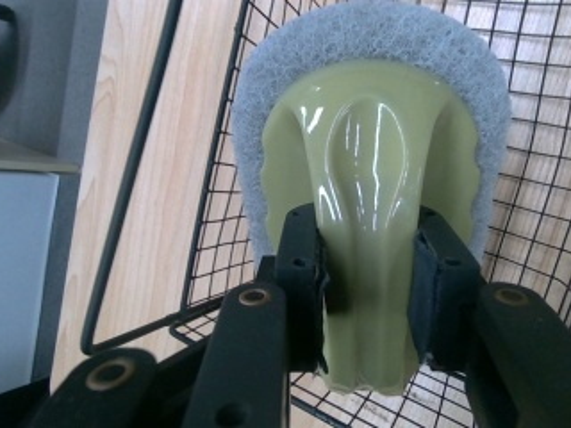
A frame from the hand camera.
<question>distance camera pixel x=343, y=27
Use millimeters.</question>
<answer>97 mm</answer>
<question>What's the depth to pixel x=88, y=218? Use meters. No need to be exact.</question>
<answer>0.34 m</answer>
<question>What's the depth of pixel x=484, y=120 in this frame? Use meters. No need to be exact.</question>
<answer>0.10 m</answer>
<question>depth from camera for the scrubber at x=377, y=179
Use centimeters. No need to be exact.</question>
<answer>8 cm</answer>
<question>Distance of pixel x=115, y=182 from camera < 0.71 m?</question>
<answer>yes</answer>
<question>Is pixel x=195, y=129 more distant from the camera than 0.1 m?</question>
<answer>yes</answer>
